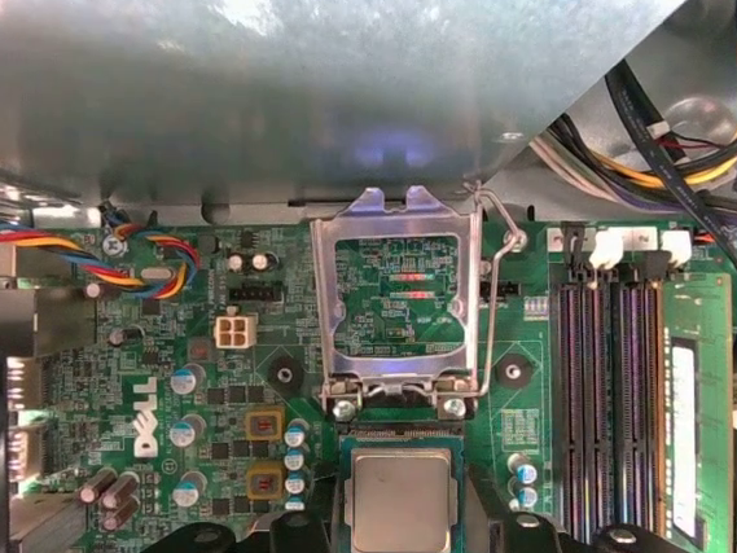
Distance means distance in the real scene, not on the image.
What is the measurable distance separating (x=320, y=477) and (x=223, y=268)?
2.98 inches

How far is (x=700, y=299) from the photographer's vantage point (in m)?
0.142

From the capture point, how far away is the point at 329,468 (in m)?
0.167

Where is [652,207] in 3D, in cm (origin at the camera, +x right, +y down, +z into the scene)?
(9.1, -2.2, 16.3)

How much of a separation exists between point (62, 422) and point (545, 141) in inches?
7.18

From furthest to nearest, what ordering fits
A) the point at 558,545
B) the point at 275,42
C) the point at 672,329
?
the point at 672,329
the point at 558,545
the point at 275,42

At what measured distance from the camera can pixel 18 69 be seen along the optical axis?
0.068m

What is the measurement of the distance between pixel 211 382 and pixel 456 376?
0.264ft

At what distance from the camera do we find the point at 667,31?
0.599 ft

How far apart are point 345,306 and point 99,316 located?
0.082m

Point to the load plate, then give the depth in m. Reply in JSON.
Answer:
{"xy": [406, 288], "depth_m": 0.170}

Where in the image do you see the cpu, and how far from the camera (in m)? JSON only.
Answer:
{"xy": [402, 496], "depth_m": 0.152}

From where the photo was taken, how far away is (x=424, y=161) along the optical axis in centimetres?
12.2

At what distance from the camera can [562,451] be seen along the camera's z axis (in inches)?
6.51

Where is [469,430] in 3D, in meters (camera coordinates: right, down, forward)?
(0.033, 0.051, 0.169)

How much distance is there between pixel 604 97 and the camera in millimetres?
181

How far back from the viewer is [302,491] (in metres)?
0.165

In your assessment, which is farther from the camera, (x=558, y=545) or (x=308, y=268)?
(x=308, y=268)

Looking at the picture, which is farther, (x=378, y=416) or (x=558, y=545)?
(x=378, y=416)
